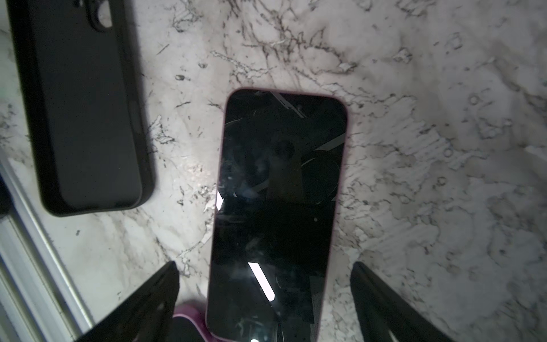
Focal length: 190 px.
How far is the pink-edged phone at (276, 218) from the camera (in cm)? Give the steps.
Actual span ~ 7.4 cm
Edges: (215, 212), (332, 225)
Span in pixels = sqrt((332 - 215)**2 + (225 - 212)**2) = 118 px
Distance from the camera = focal length * actual span / span in pixels = 190 * 7.4 / 118 = 11.9 cm
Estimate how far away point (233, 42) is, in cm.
11.9
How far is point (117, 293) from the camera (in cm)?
13.3
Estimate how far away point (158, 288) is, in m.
0.077
